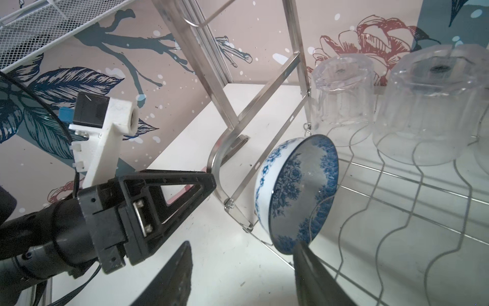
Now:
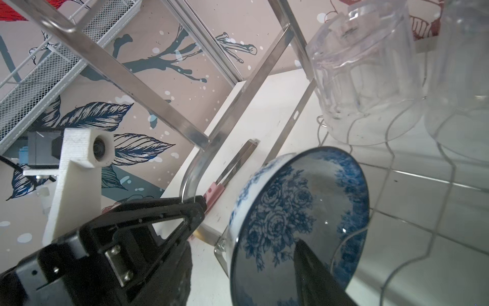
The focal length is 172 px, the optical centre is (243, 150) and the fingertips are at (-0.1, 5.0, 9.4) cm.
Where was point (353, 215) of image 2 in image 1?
[326, 188]
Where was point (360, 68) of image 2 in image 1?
[342, 94]
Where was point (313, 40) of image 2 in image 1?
[317, 69]
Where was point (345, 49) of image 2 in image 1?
[338, 81]
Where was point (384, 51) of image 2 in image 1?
[358, 88]
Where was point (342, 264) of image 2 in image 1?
[317, 218]
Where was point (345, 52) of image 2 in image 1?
[338, 83]
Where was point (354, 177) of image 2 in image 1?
[332, 161]
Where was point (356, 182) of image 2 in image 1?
[333, 165]
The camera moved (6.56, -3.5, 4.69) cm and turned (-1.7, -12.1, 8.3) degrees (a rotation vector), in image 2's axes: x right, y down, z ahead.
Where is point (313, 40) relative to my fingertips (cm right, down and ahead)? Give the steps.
In image 1: (317, 69)
Lens distortion: small
With the camera's turn undone = (317, 69) rotated by (1.7, 12.1, -8.3) degrees = (351, 38)
Shift in x = 351 - 313 = 38 px
Pixels from centre = 351 - 243 = 108 px
Depth = (focal length · move right - pixels from centre · move ahead) / shift = (172 · 6.56 - 108 · 4.69) / 38 = (1128.32 - 506.52) / 38 = 621.8 / 38 = 16.4 cm
Right of the camera ≈ 6.7 cm
Down from the camera ≈ -9.8 cm
From the fingertips = (right, down, depth) - fingertips = (6.7, -9.8, 16.4) - (-0.1, 5.0, 9.4) = (6.8, -14.8, 7.0) cm
Would the fingertips close on that exact spot? no
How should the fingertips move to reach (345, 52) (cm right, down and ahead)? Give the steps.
In image 1: (338, 83)
Lens distortion: small
With the camera's turn undone = (338, 83) rotated by (1.7, 12.1, -8.3) degrees = (381, 48)
Shift in x = 381 - 345 = 36 px
Pixels from centre = 381 - 243 = 138 px
Depth = (focal length · move right - pixels from centre · move ahead) / shift = (172 · 6.56 - 138 · 4.69) / 36 = (1128.32 - 647.22) / 36 = 481.1 / 36 = 13.4 cm
Right of the camera ≈ 8.0 cm
Down from the camera ≈ -7.2 cm
From the fingertips = (right, down, depth) - fingertips = (8.0, -7.2, 13.4) - (-0.1, 5.0, 9.4) = (8.1, -12.2, 4.0) cm
Would the fingertips close on that exact spot? no
